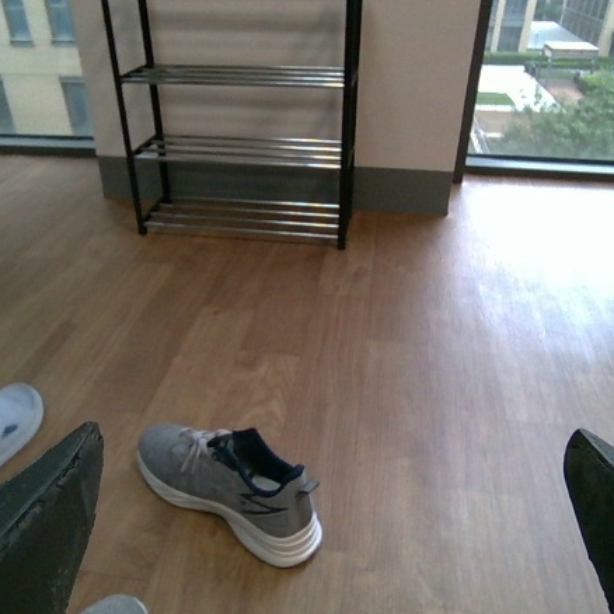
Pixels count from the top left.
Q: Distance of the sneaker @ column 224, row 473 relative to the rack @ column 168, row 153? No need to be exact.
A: Somewhere around 104 centimeters.
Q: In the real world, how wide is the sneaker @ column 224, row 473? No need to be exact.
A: Somewhere near 10 centimeters.
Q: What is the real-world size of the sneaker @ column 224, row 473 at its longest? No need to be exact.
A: Roughly 25 centimeters at its longest.
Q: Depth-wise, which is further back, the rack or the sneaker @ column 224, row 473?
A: The rack, I'd say.
